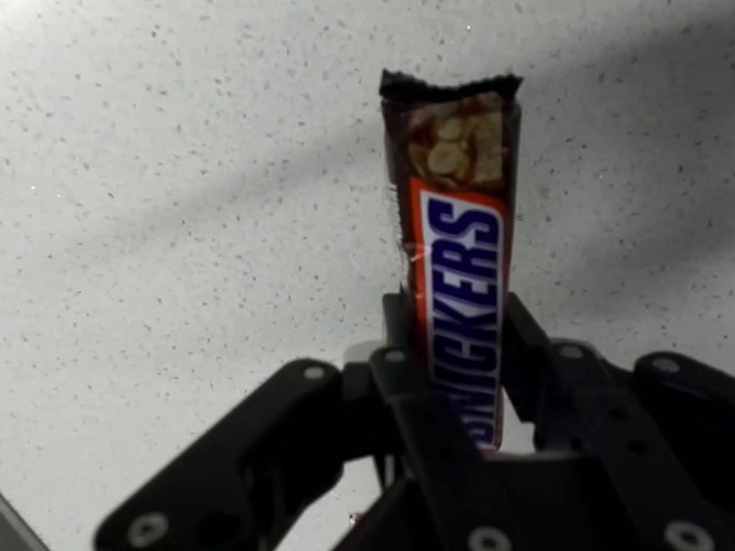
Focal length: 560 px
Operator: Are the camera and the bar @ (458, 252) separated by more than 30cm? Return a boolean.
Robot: False
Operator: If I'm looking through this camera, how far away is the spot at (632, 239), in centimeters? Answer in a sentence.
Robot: The spot at (632, 239) appears at a camera distance of 25cm.
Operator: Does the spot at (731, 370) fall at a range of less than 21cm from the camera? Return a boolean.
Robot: False
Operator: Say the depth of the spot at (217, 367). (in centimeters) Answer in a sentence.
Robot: Looking through the camera, the spot at (217, 367) is about 31cm away.
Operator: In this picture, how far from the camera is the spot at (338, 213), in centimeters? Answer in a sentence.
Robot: Measured from the camera, the spot at (338, 213) is 26cm away.
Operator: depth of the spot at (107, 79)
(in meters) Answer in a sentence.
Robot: Relative to the camera, the spot at (107, 79) sits at a depth of 0.24m.
